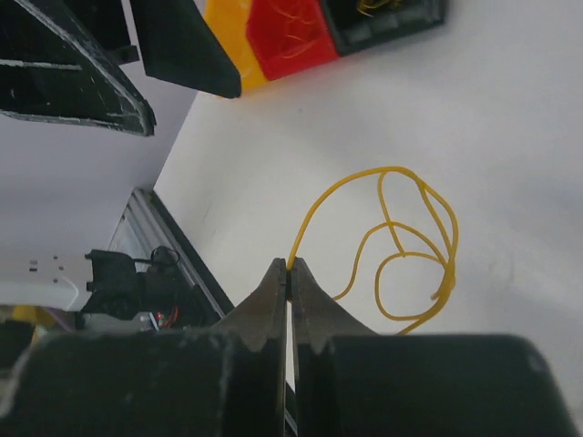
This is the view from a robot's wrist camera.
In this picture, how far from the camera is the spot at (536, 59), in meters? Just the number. 0.292
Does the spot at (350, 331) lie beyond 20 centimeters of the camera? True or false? False.
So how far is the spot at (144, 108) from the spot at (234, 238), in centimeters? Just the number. 38.4
